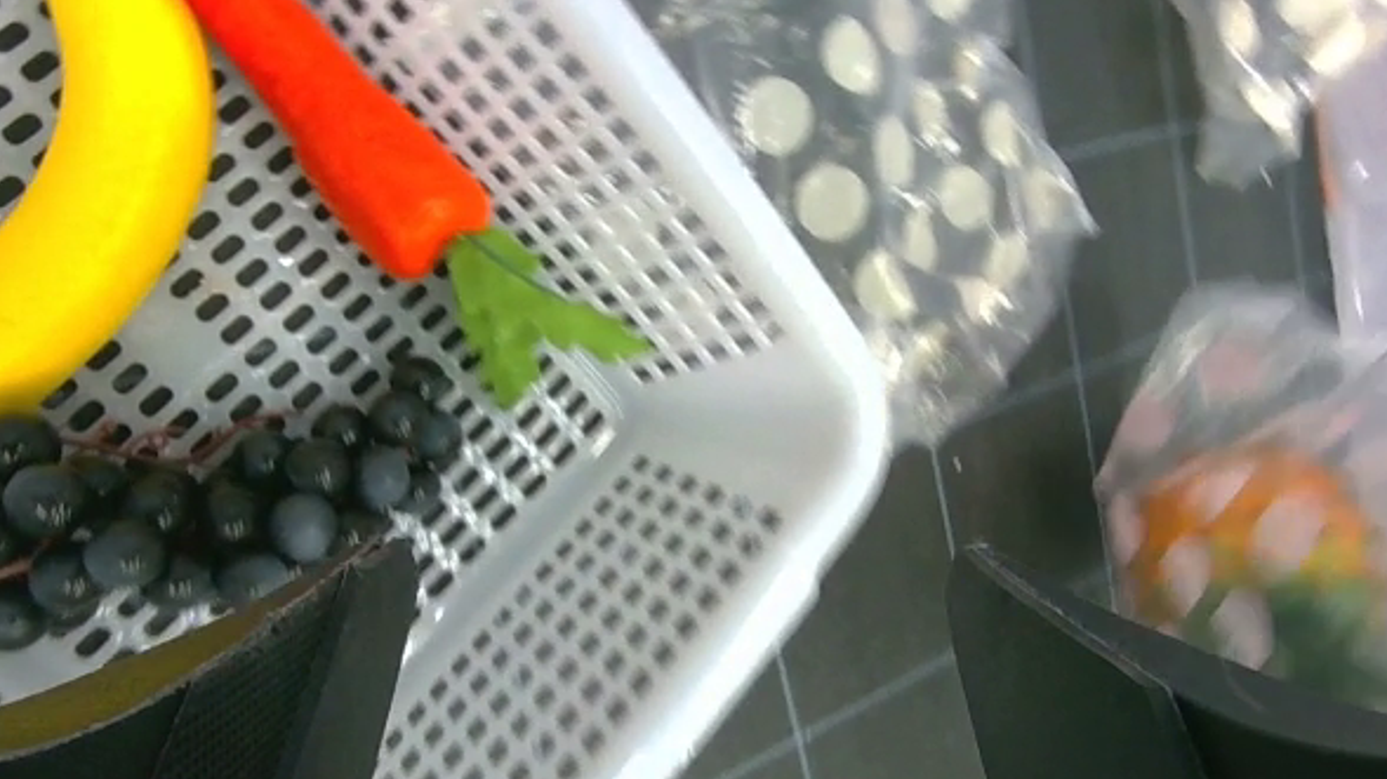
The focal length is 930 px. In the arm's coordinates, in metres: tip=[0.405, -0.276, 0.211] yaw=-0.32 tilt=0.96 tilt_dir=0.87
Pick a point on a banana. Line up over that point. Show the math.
Banana: pixel (93, 234)
Where the gripper would land: (432, 500)
Offset right in the image ≈ -0.092 m
Offset up in the image ≈ 0.073 m
Image right, in the arm's axes = (cos(yaw), sin(yaw)) = (cos(-0.32), sin(-0.32)) = (0.949, -0.315)
Image up, in the arm's axes = (-sin(yaw), cos(yaw)) = (0.315, 0.949)
Move = offset right × image right + offset up × image up = -0.092 × (0.949, -0.315) + 0.073 × (0.315, 0.949) = (-0.064, 0.098) m
New position = tip + move = (0.405, -0.276) + (-0.064, 0.098) = (0.341, -0.178) m
Length of the move = √((-0.064)² + 0.098²) = 0.117 m
Lined up before moving (within 0.02 m)? 0.117 ≥ 0.02, so no
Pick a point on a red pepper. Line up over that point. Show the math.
Red pepper: pixel (392, 182)
Where the gripper would land: (432, 500)
Offset right in the image ≈ -0.018 m
Offset up in the image ≈ 0.094 m
Image right, in the arm's axes = (cos(yaw), sin(yaw)) = (cos(-0.32), sin(-0.32)) = (0.949, -0.315)
Image up, in the arm's axes = (-sin(yaw), cos(yaw)) = (0.315, 0.949)
Move = offset right × image right + offset up × image up = -0.018 × (0.949, -0.315) + 0.094 × (0.315, 0.949) = (0.013, 0.095) m
New position = tip + move = (0.405, -0.276) + (0.013, 0.095) = (0.418, -0.181) m
Length of the move = √(0.013² + 0.095²) = 0.096 m
Lined up before moving (within 0.02 m)? 0.096 ≥ 0.02, so no
